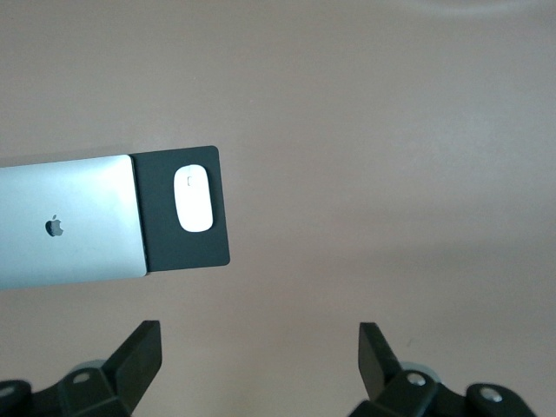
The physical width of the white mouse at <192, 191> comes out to 6 cm.
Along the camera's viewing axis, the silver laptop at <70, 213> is 57 cm out.
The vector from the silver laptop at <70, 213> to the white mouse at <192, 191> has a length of 22 cm.
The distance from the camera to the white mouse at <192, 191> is 57 cm.
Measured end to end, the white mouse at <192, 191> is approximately 11 cm.
